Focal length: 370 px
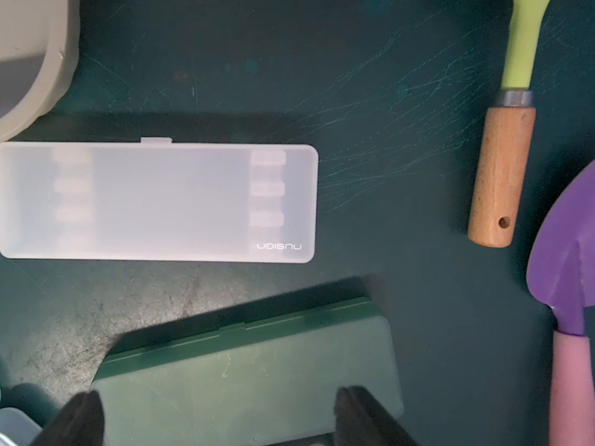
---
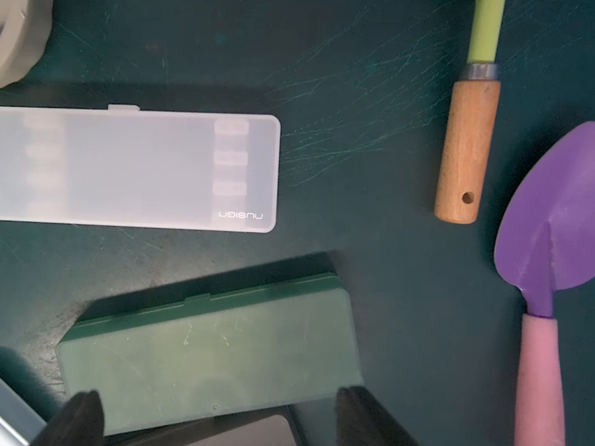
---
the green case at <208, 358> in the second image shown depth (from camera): 234 mm.
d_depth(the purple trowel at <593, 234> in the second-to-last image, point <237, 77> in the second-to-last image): 60 mm.
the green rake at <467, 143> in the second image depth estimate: 246 mm.
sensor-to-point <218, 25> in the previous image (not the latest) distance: 226 mm.
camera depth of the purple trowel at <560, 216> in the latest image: 283 mm.
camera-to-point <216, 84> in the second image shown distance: 235 mm.
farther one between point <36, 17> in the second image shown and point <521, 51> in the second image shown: Point <521, 51> in the second image shown.
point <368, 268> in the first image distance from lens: 271 mm.
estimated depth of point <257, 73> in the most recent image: 239 mm.
